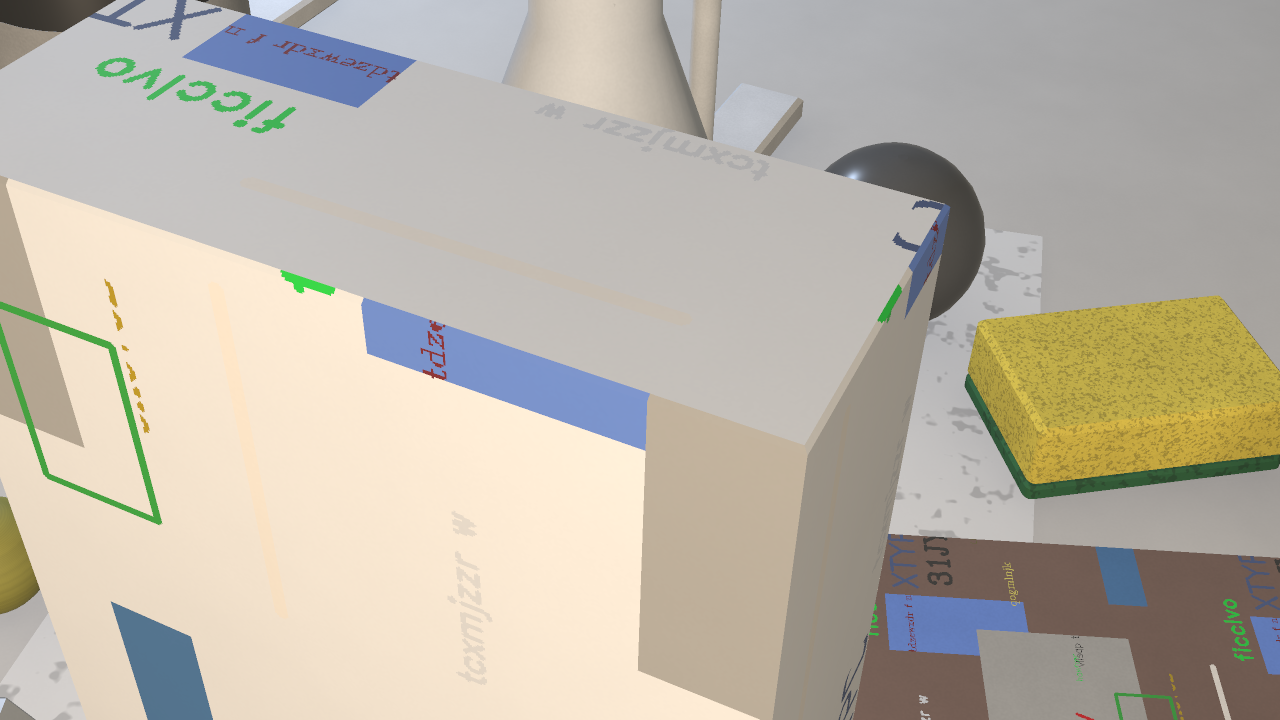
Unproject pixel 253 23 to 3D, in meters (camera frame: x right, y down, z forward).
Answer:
(-0.070, -0.061, 0.270)

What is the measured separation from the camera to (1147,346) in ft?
1.621

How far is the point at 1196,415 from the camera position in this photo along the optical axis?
1.542 feet

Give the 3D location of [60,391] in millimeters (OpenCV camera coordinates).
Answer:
(-101, 5, 259)

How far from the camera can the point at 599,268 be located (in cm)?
21.6

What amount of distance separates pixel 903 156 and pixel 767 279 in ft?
1.023

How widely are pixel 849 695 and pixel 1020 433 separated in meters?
0.201

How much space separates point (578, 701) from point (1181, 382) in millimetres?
304

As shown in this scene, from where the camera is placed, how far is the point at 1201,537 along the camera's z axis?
0.472m

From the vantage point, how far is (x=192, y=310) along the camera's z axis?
0.747 ft

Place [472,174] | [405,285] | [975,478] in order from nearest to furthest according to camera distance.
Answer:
[405,285] → [472,174] → [975,478]

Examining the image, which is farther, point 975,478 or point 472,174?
point 975,478

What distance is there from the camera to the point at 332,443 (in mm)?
232

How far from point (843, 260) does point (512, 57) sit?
6.38 inches

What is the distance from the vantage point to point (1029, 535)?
469mm

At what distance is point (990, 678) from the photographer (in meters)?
0.386

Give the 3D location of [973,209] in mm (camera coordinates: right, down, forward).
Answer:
(115, -52, 514)

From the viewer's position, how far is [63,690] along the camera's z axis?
415 millimetres

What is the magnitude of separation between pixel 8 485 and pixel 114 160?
0.086 metres

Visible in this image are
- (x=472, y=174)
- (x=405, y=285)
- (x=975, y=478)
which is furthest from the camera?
(x=975, y=478)

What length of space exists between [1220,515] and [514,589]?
0.322 metres

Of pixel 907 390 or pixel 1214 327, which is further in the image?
pixel 1214 327
